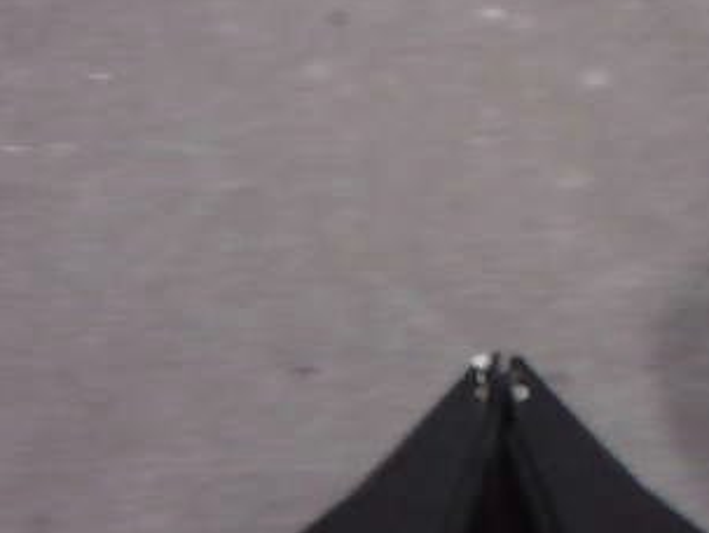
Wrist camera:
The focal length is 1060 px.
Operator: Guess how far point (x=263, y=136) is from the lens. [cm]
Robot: Roughly 41.7 centimetres from the viewpoint.
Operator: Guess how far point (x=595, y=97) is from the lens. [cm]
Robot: Roughly 45.0 centimetres from the viewpoint.
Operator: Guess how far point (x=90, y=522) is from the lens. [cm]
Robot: Roughly 27.0 centimetres from the viewpoint.
